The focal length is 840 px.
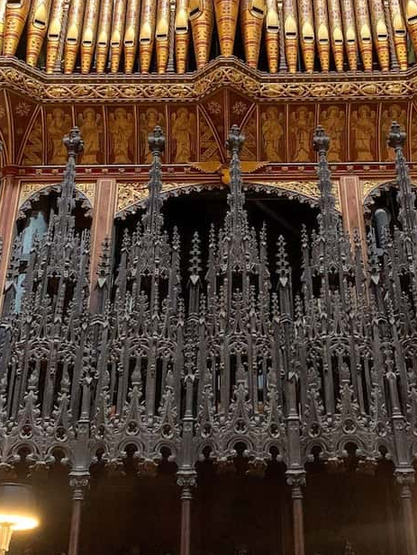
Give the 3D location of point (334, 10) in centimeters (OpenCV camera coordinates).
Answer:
(129, -273, 834)

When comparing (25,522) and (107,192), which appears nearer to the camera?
(25,522)

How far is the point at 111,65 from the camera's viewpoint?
8.08m

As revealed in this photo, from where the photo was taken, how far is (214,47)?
834 cm

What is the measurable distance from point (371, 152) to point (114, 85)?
255 centimetres

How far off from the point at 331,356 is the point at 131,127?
3.30 m

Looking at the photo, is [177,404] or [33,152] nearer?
[177,404]

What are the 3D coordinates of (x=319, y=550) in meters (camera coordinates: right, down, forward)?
(0.81, 1.97, 6.30)

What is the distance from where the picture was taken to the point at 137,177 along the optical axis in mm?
8150

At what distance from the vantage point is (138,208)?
794cm

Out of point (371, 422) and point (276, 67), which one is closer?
point (371, 422)

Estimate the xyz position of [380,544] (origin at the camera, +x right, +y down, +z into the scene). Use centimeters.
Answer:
(125, 193, 630)

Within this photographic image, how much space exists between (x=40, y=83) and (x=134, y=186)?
51.9 inches

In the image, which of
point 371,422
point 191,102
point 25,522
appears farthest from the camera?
point 191,102

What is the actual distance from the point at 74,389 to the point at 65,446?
0.41 meters

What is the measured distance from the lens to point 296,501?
18.2ft

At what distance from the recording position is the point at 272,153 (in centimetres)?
807

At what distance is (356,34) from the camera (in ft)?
26.7

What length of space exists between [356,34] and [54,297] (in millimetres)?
4003

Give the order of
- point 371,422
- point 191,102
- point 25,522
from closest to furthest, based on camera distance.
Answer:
point 25,522 < point 371,422 < point 191,102

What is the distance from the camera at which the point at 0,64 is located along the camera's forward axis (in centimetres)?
767

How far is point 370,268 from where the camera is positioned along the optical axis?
6.62m

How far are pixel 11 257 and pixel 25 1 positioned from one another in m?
2.86
